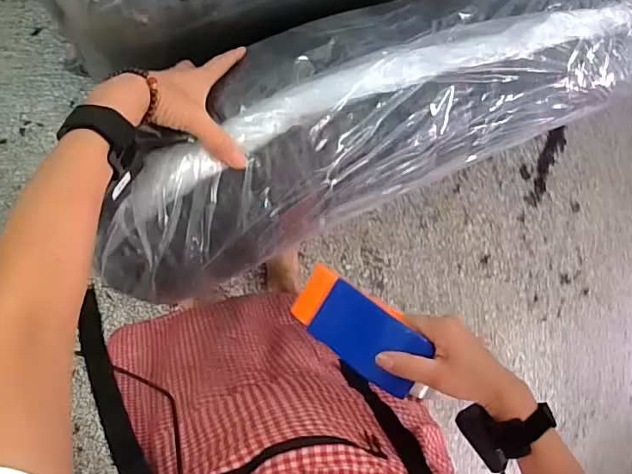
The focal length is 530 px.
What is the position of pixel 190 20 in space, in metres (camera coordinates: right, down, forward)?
(-0.117, -0.213, 0.475)

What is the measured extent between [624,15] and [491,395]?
0.498 m

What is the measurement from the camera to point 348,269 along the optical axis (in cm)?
141.4

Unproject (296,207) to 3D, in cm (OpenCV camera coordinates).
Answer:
(-1.8, -2.8, 51.0)

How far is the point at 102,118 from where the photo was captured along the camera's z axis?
347 mm

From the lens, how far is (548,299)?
5.388 ft

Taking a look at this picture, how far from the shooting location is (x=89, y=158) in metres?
0.329

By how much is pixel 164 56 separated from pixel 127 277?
0.750 ft

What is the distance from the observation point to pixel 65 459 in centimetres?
21.5

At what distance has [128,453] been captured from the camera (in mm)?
467

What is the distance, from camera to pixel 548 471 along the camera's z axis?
0.381 meters

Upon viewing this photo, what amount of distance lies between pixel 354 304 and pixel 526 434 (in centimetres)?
19.8

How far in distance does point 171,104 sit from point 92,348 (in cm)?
31.9

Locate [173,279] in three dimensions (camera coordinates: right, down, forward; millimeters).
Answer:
(-133, 40, 480)

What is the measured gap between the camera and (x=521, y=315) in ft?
5.321

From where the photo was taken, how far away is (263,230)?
50.7 cm

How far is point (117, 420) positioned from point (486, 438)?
1.220 ft
